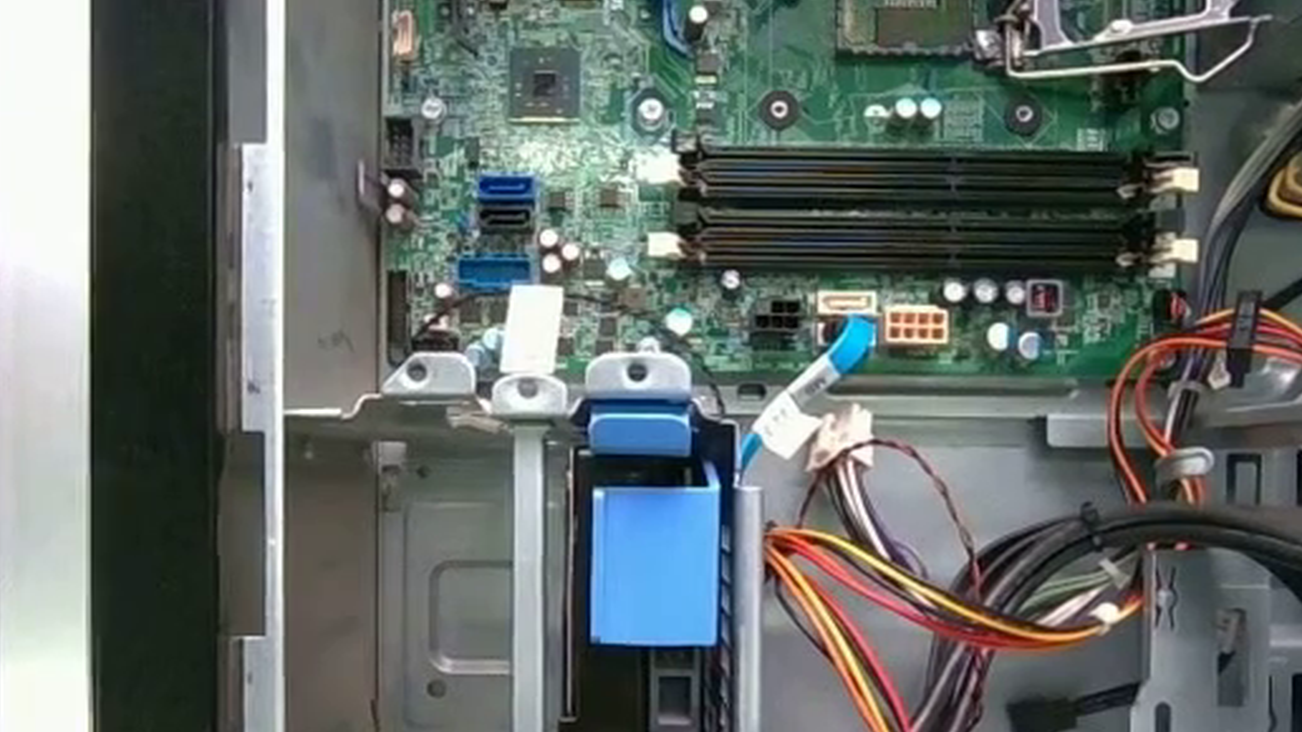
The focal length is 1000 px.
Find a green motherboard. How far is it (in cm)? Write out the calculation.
Location: (695, 97)
Edges: (387, 123), (1182, 123)
Size in the image = 1182 - 387 = 795 px
True size ~ 24.4 cm
Distance from the camera = focal length * true size / size in the image = 1000 * 24.4 / 795 = 30.7 cm
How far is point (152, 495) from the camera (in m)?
0.151
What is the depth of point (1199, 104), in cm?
32.0
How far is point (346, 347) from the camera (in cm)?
28.2
